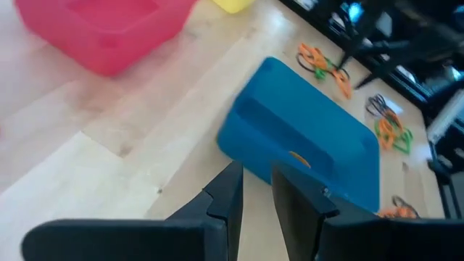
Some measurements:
The lateral shift required before the jaws line up with the blue basket at [304, 148] is 90 mm right.
The axial distance from the jaws to the blue basket at [304, 148] is 210 mm.
